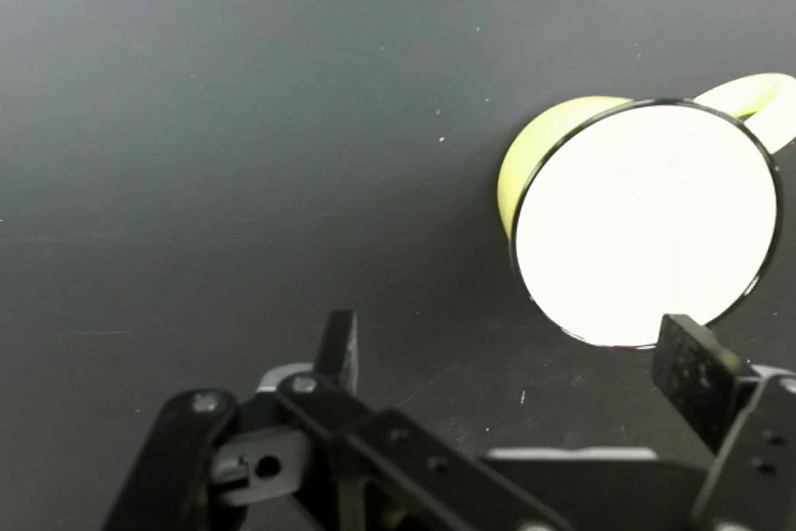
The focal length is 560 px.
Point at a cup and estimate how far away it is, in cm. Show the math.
Pixel: (646, 220)
Endpoints: (508, 236), (781, 200)
Size in the image = sqrt((781 - 508)**2 + (236 - 200)**2) = 275 px
Real size ~ 9.7 cm
Distance from the camera = focal length * real size / size in the image = 560 * 9.7 / 275 = 19.8 cm
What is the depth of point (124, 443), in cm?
34.6
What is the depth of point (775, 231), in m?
0.203
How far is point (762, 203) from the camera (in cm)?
19.7
